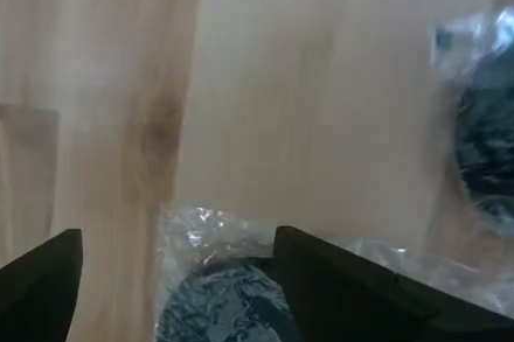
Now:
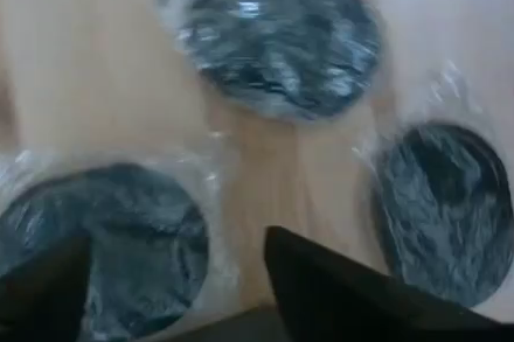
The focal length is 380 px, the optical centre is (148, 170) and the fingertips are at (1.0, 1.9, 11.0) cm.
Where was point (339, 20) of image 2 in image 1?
out of view
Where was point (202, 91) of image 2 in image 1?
[439, 198]
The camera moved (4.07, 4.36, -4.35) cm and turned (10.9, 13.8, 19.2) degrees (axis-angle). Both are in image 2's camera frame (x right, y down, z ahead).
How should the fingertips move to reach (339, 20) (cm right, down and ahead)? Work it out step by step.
Match in image 1: out of view, so can't triangulate
Estimated depth ~ 19.1 cm
Right of the camera ~ 9.7 cm
Down from the camera ~ -7.7 cm
From the fingertips = (right, down, depth) - fingertips = (9.7, -7.7, 19.1) - (1.0, 1.9, 11.0) = (8.7, -9.6, 8.1) cm
Between the fingers? no
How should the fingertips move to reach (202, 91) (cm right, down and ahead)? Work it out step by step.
Match in image 1: (439, 198)
Lens distortion: small
Without the rotation = (439, 198) rotated by (-10.9, -13.8, -19.2) degrees = (322, 190)
Parallax in x = 322 - 202 = 120 px
Pixels from centre = 322 - 148 = 174 px
Depth = (focal length * move right - pixels from centre * move ahead) / parallax = (380 * 4.07 - 174 * (-4.35)) / 120 = (1546.6 - (-756.9)) / 120 = 2303.5 / 120 = 19.2 cm
Right of the camera = (x - centre x) * depth / focal length = (202 - 148) * 19.2 / 380 = 2.7 cm
Down from the camera = (y - centre y) * depth / focal length = (91 - 170) * 19.2 / 380 = -4.0 cm
From the fingertips = (right, down, depth) - fingertips = (2.7, -4.0, 19.2) - (1.0, 1.9, 11.0) = (1.7, -5.9, 8.2) cm
Between the fingers? no
